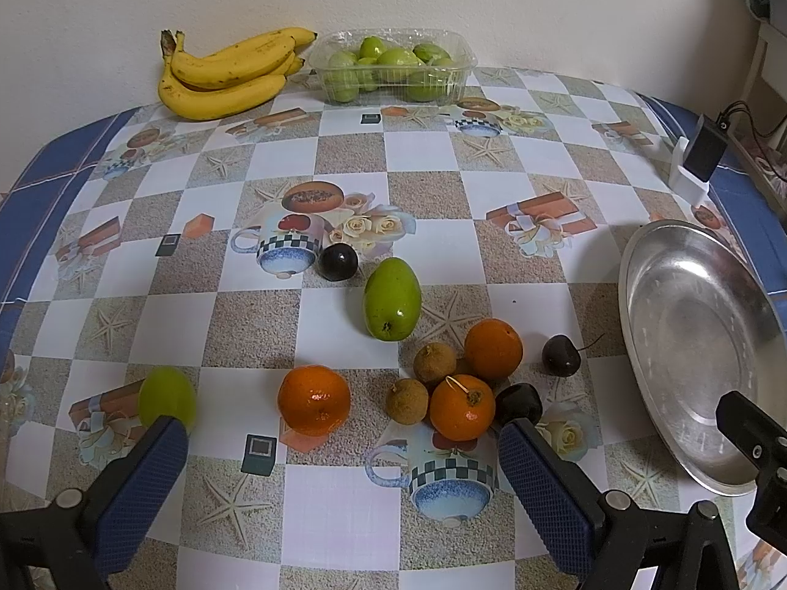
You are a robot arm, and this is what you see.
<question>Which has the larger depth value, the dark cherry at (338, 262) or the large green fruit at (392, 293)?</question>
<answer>The dark cherry</answer>
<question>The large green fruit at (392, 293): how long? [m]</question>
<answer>0.055 metres</answer>
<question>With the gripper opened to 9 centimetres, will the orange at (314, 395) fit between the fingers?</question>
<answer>Yes</answer>
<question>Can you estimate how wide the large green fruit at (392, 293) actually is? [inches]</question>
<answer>1.4 inches</answer>
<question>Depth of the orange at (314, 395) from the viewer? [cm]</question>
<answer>19.5 centimetres</answer>
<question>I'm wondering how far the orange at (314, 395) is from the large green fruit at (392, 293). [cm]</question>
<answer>7.6 centimetres</answer>
